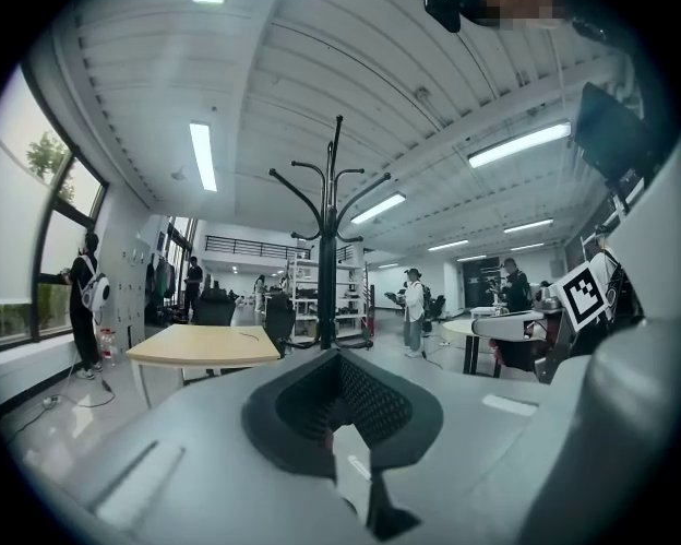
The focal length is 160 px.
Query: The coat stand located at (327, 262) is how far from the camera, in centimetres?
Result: 46 cm
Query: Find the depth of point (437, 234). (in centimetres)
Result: 443 cm
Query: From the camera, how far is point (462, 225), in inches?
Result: 145 in
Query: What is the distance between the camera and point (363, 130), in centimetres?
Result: 144 cm
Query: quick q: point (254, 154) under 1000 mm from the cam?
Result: no
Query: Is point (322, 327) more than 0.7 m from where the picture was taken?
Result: no
